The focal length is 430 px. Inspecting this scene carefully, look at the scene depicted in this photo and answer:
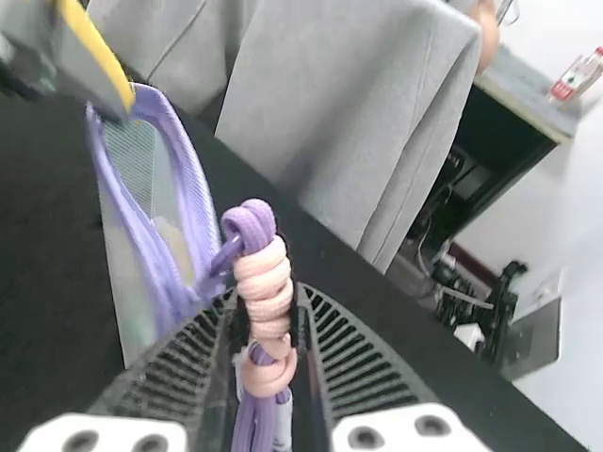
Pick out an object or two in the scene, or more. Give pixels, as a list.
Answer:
- pink-and-purple pull cord [257, 272]

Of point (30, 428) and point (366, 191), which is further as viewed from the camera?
point (366, 191)

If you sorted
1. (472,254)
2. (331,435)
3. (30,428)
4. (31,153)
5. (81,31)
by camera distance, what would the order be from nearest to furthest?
(331,435)
(81,31)
(30,428)
(31,153)
(472,254)

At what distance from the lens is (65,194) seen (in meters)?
0.37

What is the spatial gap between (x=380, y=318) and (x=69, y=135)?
1.173ft

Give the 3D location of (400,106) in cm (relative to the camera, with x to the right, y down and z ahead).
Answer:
(13.1, -14.4, 53.5)

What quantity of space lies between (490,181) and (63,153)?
136.8 centimetres

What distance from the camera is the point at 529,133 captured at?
1.31 meters

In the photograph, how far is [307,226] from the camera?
18.83 inches

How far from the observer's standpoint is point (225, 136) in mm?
601

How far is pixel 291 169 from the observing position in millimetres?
616

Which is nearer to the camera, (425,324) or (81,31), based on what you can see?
(81,31)

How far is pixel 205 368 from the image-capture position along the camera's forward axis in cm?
9.3

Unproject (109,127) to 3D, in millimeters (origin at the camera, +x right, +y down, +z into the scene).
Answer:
(-84, -42, 192)

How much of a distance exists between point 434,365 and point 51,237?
37.3 cm

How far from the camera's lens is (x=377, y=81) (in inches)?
20.91

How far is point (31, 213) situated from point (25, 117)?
0.374 ft

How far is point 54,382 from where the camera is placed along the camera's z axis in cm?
28.6
